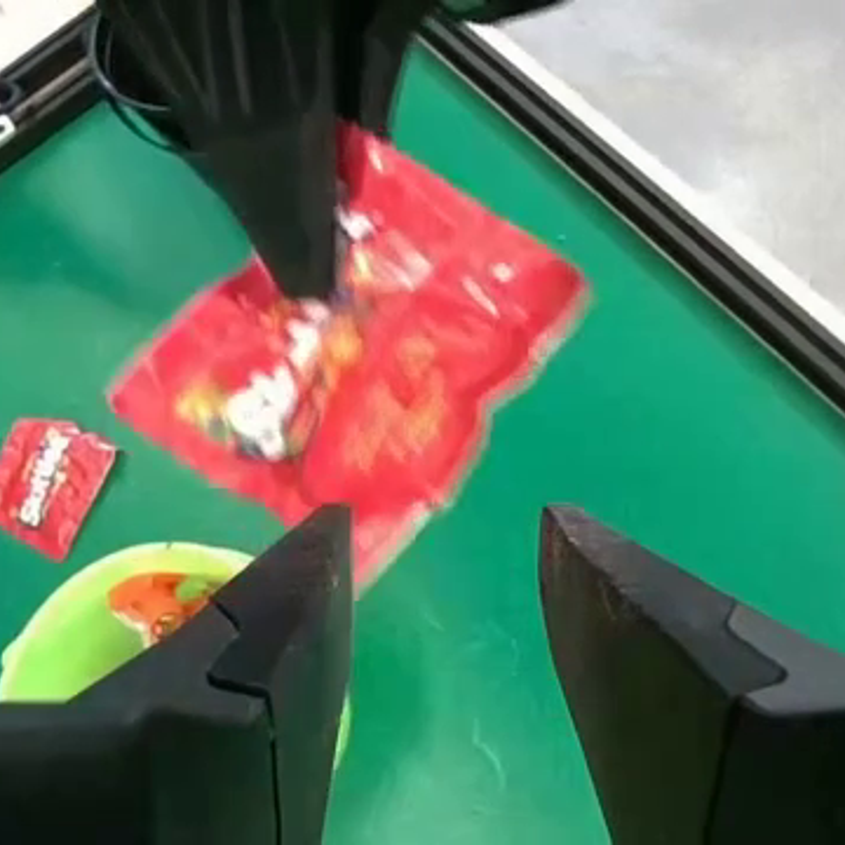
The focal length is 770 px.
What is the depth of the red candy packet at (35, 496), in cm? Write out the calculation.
Actual span ≈ 7.8 cm
Edges: (15, 536), (73, 426)
Span in pixels = √((73 - 15)² + (536 - 426)²) = 124 px
Depth = focal length · actual span / span in pixels = 770 · 7.8 / 124 = 48.4 cm
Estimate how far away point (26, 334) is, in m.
0.535
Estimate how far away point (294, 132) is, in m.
0.142
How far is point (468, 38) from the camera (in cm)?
53.1
